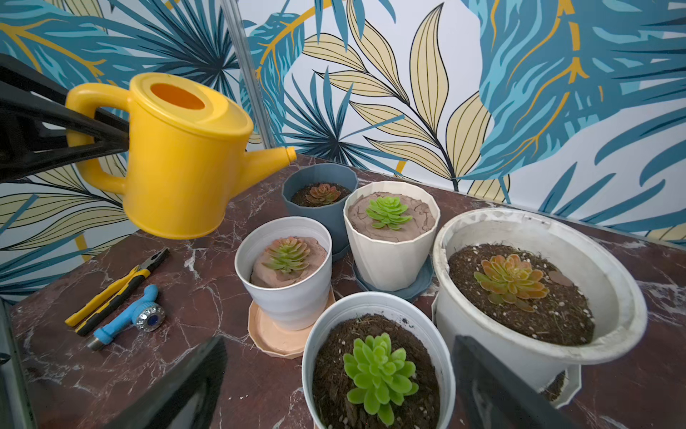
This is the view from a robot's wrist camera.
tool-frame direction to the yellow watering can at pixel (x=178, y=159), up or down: up
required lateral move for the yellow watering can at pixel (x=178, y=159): left
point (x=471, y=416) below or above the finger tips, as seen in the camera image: below
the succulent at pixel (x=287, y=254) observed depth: 12.8 inches
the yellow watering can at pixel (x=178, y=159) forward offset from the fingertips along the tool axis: 5.2 inches
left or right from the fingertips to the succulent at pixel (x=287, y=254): left
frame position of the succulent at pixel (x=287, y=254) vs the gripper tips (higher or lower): higher
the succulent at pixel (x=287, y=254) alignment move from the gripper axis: 2.7 inches to the left, then 4.2 inches down
